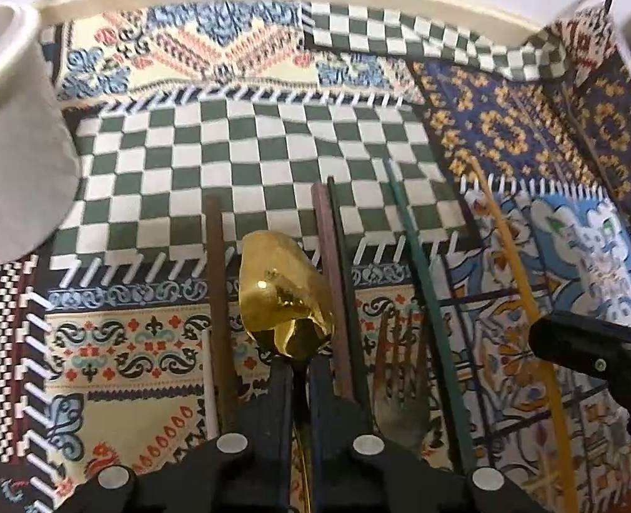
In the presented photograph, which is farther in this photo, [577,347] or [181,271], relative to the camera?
[181,271]

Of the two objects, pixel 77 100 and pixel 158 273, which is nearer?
pixel 158 273

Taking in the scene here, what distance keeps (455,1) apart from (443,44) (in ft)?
0.150

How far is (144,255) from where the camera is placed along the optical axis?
156mm

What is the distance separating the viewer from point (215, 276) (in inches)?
6.20

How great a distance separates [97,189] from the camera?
0.166 meters

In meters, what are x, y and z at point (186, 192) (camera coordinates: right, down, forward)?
(-0.061, -0.031, 0.174)

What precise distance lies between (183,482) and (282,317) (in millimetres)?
58

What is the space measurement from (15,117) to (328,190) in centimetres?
14.4

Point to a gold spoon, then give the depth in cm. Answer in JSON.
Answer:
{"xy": [279, 300], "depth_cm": 11.0}

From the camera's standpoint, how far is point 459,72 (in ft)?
0.885

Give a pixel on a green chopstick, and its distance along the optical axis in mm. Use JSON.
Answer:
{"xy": [418, 270], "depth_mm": 178}

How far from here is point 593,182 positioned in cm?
25.3

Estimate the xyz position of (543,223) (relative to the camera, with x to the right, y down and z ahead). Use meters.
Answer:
(0.143, -0.022, 0.211)

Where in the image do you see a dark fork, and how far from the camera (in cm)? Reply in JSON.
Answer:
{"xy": [398, 370], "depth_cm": 15.5}

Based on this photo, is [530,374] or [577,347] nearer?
[577,347]

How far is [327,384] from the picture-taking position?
10.2cm

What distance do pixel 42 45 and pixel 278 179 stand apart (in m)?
0.205

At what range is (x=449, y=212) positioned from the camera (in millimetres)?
197

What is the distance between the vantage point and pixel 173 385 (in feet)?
0.442
